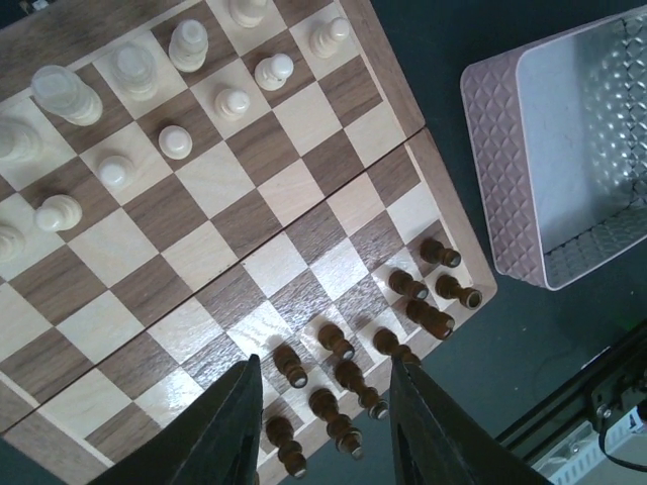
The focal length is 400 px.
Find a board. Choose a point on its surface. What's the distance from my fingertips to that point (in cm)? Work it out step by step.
Where the fingertips would meet: pixel (328, 381), depth ≈ 9.6 cm
Board: pixel (261, 237), depth ≈ 22.4 cm
Ahead = object depth − fingertip depth = 22.4 − 9.6 = 12.8 cm
Right of the fingertips ≈ -3.7 cm
Down from the fingertips ≈ -3.7 cm
Straight-line distance = √(ahead² + right² + down²) = √(12.8² + (-3.7)² + (-3.7)²) = 13.8 cm
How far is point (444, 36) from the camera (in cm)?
26.9
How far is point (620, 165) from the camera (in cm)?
36.2
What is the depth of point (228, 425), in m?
0.067
